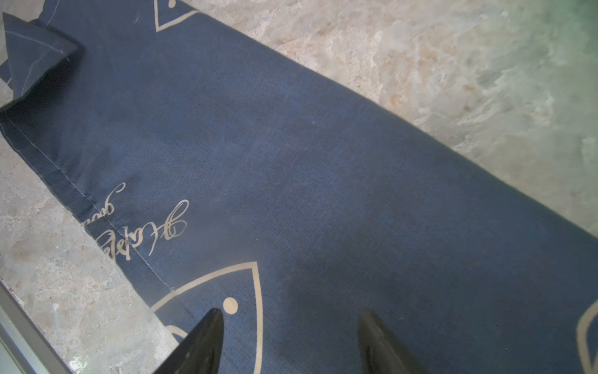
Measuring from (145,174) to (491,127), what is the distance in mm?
307

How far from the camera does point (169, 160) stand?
20.4 cm

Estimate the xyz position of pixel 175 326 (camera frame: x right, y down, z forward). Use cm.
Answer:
(-9.8, 10.3, 17.5)

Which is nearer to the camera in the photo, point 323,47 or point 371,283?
point 371,283

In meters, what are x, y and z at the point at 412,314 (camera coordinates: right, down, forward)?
(0.085, 0.079, 0.146)

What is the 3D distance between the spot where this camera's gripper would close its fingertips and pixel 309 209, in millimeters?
85

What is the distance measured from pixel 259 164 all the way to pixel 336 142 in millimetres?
70

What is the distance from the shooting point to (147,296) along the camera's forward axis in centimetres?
18.8

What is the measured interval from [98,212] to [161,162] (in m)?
0.083

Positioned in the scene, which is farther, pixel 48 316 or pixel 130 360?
pixel 48 316

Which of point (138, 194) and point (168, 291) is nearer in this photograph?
point (168, 291)

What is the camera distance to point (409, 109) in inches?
7.10

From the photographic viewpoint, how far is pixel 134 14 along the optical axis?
0.259 meters

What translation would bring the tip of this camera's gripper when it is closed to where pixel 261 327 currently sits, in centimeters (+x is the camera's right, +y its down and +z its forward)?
(-2.4, 4.4, 6.3)

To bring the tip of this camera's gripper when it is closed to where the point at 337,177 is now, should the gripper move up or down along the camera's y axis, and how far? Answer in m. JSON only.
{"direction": "up", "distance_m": 0.063}

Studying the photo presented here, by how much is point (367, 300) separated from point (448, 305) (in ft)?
0.177

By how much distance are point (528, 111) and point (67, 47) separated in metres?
0.478

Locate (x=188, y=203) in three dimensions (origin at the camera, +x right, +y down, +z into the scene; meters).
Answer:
(-0.093, 0.009, 0.190)

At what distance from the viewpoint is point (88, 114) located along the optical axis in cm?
23.7

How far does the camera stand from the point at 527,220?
0.148 meters

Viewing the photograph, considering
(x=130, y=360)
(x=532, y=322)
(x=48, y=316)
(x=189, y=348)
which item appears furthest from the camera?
(x=48, y=316)

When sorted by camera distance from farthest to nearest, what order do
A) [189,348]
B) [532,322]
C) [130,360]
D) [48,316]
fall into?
[48,316] → [130,360] → [532,322] → [189,348]

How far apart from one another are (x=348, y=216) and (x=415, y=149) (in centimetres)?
7.5

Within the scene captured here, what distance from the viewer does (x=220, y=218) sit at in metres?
0.181

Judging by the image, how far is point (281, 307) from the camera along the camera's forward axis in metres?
0.158

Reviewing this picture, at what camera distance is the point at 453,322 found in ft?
0.467

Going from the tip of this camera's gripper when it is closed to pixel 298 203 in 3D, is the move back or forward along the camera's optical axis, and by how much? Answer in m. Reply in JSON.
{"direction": "forward", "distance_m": 0.077}
